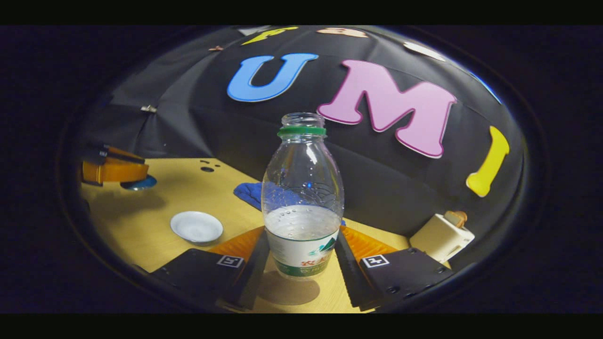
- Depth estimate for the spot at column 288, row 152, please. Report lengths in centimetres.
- About 10 cm from the camera.
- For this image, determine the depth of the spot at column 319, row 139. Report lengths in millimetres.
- I'd say 104 mm.
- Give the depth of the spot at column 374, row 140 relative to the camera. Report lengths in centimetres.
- Looks like 41 cm.
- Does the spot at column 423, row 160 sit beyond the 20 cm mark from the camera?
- Yep
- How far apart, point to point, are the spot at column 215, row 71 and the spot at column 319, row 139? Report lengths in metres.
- Roughly 0.69 m.
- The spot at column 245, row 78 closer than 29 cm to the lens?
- Nope
